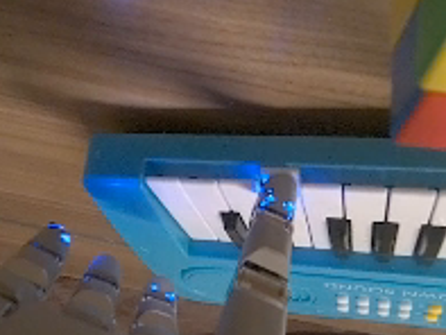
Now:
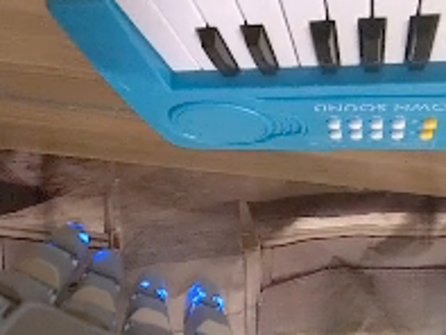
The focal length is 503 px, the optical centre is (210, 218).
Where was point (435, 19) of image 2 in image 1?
[445, 230]
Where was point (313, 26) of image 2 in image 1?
[330, 221]
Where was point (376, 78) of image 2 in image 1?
[387, 267]
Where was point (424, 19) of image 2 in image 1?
[434, 228]
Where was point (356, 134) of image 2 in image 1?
[363, 310]
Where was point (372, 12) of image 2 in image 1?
[386, 218]
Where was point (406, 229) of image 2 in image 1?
out of view
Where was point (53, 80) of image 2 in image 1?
[51, 211]
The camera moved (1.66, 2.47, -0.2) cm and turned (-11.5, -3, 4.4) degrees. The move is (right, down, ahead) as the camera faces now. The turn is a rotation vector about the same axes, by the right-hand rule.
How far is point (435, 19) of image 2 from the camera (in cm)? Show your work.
Match in image 1: (445, 230)
Lens distortion: small, but non-square pixels can throw off triangulation
Estimated depth ≈ 18.3 cm
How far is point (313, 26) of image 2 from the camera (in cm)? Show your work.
Match in image 1: (330, 221)
Lens distortion: small, but non-square pixels can throw off triangulation
Estimated depth ≈ 19.6 cm
